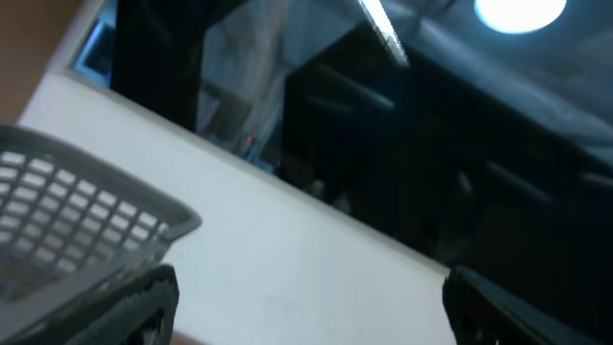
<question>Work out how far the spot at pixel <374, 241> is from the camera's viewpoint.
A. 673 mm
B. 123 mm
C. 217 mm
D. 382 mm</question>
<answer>A</answer>
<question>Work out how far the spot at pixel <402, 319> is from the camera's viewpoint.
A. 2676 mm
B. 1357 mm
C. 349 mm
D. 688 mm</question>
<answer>D</answer>
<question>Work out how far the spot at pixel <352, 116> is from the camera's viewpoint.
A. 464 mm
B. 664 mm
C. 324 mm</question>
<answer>B</answer>
